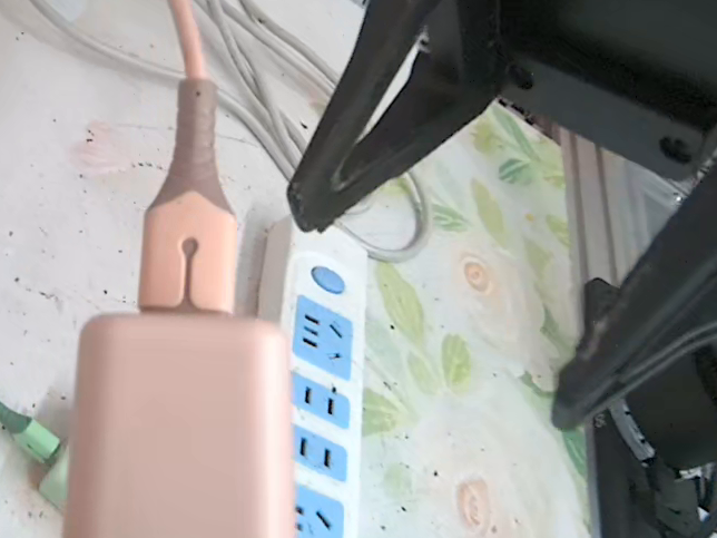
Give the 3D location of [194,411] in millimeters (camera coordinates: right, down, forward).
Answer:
(-19, 15, 84)

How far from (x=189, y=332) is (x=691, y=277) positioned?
0.292ft

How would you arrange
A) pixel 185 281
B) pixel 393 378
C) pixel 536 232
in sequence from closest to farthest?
pixel 185 281
pixel 393 378
pixel 536 232

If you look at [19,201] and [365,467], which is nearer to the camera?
[19,201]

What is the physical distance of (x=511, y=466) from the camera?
0.472 m

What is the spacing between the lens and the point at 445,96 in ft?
0.659

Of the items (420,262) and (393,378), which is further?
(420,262)

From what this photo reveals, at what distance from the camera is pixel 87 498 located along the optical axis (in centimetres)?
8.0

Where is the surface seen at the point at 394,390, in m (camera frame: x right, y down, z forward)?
(0.014, 0.061, 0.441)

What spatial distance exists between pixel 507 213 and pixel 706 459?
187 mm

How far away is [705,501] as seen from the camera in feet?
1.821

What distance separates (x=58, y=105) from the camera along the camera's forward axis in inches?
15.06

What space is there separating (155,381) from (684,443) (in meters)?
0.486

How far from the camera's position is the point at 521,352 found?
0.527m

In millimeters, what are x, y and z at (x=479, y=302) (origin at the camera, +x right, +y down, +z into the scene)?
(71, 18, 527)

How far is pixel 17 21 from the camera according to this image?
0.392 m

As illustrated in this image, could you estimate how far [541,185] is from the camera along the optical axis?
0.648 meters

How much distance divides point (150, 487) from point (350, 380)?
0.997ft

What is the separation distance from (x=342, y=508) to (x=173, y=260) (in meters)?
0.256

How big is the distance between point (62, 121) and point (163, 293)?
1.025ft

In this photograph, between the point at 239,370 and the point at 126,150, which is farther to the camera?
the point at 126,150

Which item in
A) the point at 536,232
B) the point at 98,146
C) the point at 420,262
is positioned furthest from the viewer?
the point at 536,232

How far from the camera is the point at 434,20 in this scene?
18.3 cm
